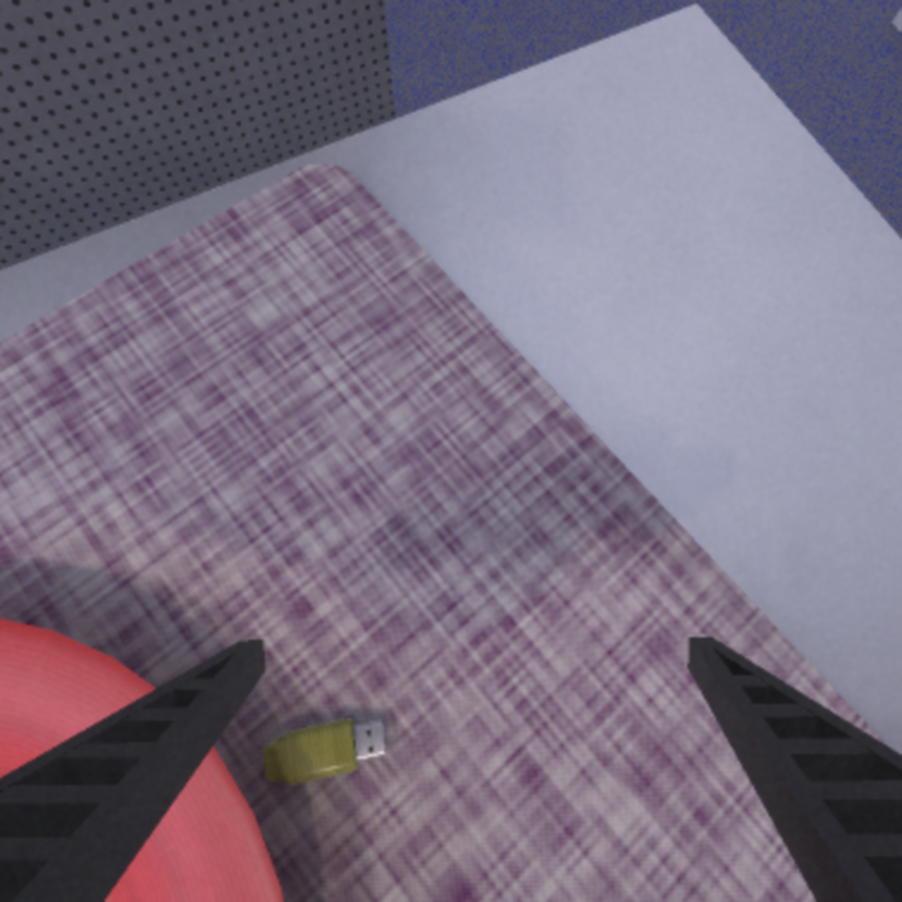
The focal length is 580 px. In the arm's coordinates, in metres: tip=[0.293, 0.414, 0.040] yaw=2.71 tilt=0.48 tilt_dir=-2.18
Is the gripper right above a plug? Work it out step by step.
Plug: at (323, 750)
Going straight down, the gripper lands at: (469, 647)
Offset right in the picture ≈ -0.034 m
Offset up in the picture ≈ -0.022 m
Picture right, in the arm's axes = (cos(yaw), sin(yaw)) = (cos(2.71), sin(2.71)) = (-0.908, 0.418)
Picture up, in the arm's axes = (-sin(yaw), cos(yaw)) = (-0.418, -0.908)
Move = offset right × picture right + offset up × picture up = -0.034 × (-0.908, 0.418) + (-0.022) × (-0.418, -0.908) = (0.040, 0.006) m
Goal = tip + move = (0.293, 0.414) + (0.040, 0.006) = (0.333, 0.420) m
Length of the move = √(0.040² + 0.006²) = 0.040 m
Lined up (within 0.02 m)? 0.040 ≥ 0.02, so no
